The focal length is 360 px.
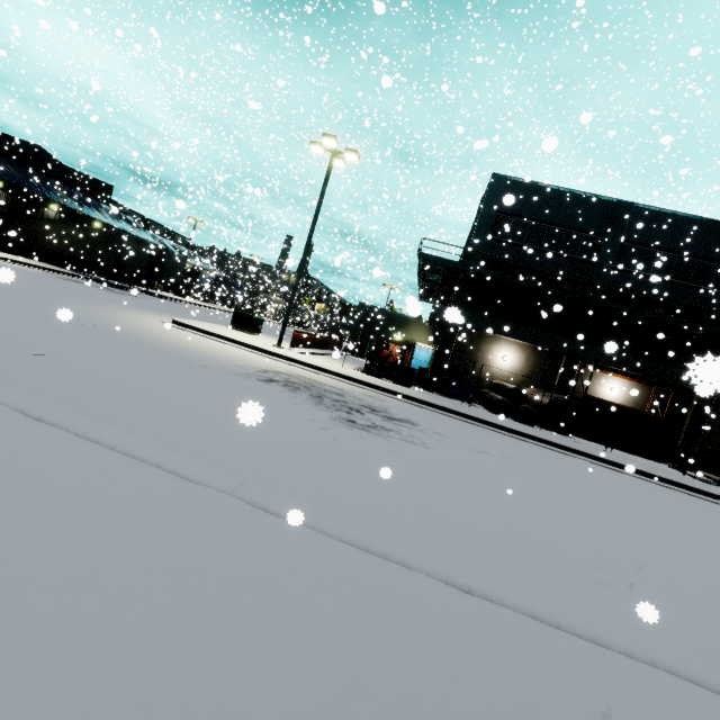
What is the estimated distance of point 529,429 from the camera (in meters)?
15.3

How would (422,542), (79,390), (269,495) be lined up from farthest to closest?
(79,390), (422,542), (269,495)

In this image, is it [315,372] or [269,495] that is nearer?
[269,495]

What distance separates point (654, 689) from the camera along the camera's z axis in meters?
2.27

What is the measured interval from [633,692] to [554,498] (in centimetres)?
516

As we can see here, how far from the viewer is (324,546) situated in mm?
2727

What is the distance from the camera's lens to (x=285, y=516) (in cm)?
294

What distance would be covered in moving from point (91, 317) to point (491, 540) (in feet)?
42.9

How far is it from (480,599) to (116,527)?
256cm

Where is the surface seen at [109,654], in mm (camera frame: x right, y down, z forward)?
(-1056, 1241, 1519)

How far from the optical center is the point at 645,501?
9180 millimetres

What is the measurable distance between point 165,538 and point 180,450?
2.09m

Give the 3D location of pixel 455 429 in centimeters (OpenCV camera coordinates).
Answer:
(300, 218, 1135)

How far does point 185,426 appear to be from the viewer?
4922 millimetres

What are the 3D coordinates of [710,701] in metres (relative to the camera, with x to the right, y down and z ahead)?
(2.25, 2.20, 2.31)

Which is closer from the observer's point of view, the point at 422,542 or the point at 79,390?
the point at 422,542

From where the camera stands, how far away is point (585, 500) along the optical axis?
24.7 feet

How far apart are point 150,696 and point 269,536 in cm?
126

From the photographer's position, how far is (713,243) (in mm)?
22406

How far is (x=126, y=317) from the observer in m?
14.1

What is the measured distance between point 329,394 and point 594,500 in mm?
6978

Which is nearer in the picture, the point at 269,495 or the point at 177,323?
the point at 269,495

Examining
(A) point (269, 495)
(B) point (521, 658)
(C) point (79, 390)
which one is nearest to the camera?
(B) point (521, 658)
